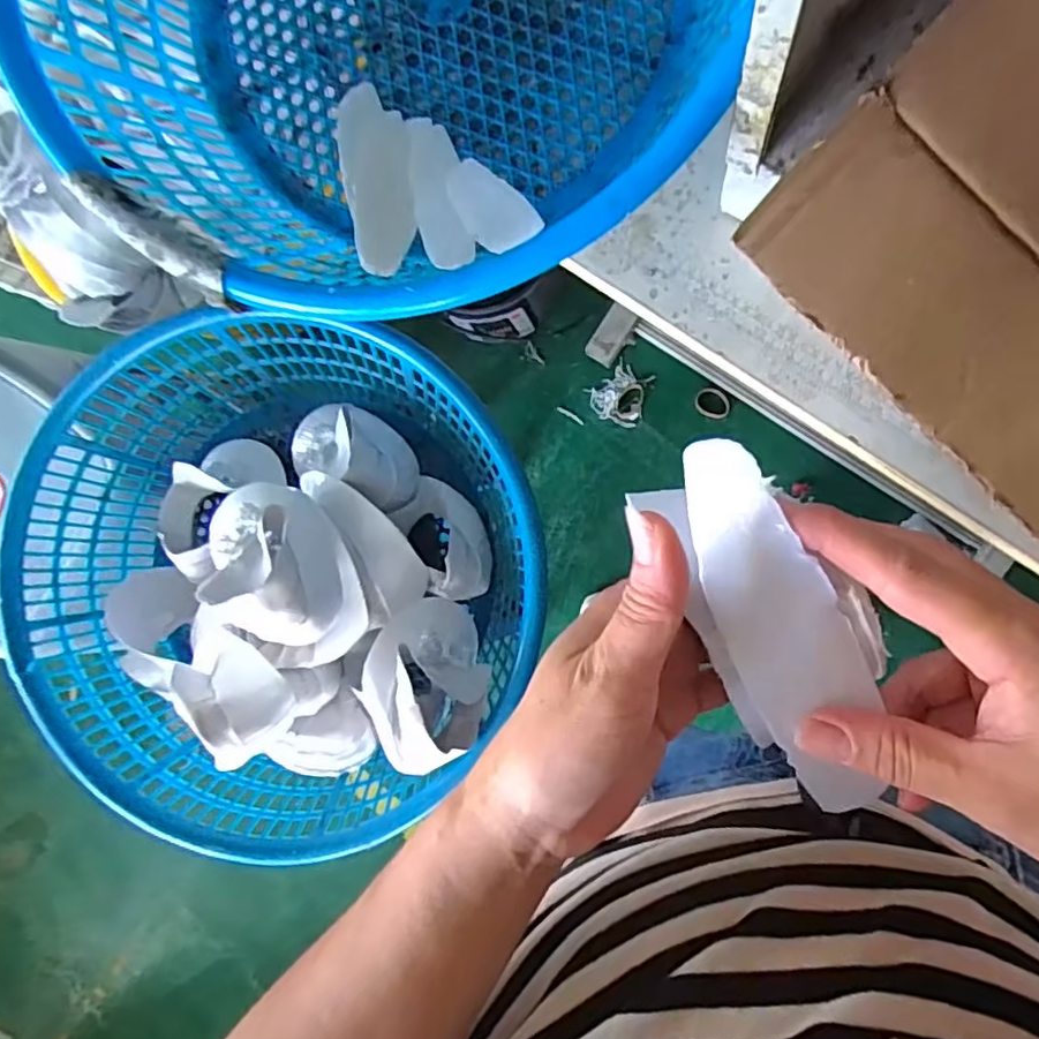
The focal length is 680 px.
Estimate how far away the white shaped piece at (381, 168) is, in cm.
50.2
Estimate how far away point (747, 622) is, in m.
0.23
